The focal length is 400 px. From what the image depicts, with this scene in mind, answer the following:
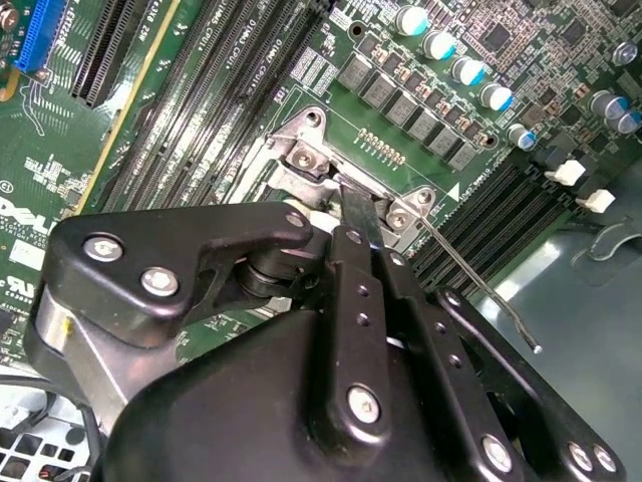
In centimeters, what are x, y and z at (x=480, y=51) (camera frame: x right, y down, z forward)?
(5.6, -6.4, 13.5)

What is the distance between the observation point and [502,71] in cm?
13.9

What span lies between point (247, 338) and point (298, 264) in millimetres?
40

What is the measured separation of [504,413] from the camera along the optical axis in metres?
0.100

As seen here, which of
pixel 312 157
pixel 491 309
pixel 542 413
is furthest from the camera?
pixel 491 309

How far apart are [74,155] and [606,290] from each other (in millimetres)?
208

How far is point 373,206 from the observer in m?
0.153

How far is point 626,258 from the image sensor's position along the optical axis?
151 millimetres

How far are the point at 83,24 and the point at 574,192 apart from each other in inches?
7.04

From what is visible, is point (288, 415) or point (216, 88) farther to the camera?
point (216, 88)

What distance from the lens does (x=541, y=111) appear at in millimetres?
146

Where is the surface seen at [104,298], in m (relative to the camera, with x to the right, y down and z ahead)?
(-0.035, 0.010, 0.064)

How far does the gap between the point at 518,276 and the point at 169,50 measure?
0.172m

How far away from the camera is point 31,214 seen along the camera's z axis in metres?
0.157

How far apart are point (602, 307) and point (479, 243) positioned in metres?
0.051

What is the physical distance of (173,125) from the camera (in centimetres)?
14.0

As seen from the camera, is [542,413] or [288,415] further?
[542,413]

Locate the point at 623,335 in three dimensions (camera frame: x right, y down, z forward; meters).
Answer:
(0.108, 0.034, 0.140)

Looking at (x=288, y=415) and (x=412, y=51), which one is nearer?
(x=288, y=415)

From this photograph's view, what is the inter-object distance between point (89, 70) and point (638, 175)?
20.6cm

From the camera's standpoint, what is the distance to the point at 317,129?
0.145m

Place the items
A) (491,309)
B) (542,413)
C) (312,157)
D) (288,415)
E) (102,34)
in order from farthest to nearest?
(491,309), (312,157), (102,34), (542,413), (288,415)

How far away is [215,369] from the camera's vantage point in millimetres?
63
